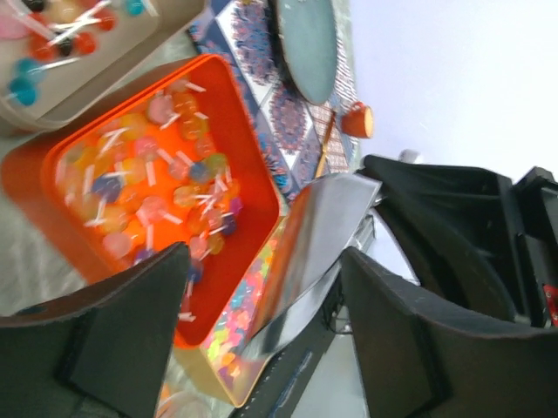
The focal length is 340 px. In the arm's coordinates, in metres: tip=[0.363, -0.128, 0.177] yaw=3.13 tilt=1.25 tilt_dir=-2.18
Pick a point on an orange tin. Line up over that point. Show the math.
Orange tin: at (149, 186)
Going straight down, the gripper lands at: (70, 237)
Gap right in the picture ≈ 0.068 m
Gap up in the picture ≈ 0.042 m
Picture right, in the arm's axes = (cos(yaw), sin(yaw)) = (cos(3.13), sin(3.13)) = (-1.000, 0.012)
Picture up, in the arm's axes = (-sin(yaw), cos(yaw)) = (-0.012, -1.000)
Move = gap right · picture right + gap up · picture up = 0.068 · (-1.000, 0.012) + 0.042 · (-0.012, -1.000) = (-0.069, -0.041) m
Goal = tip + move = (0.363, -0.128) + (-0.069, -0.041) = (0.294, -0.169) m
Distance to move = √((-0.069)² + (-0.041)²) = 0.080 m
Lined up to begin with (within 0.02 m)? 0.080 ≥ 0.02, so no
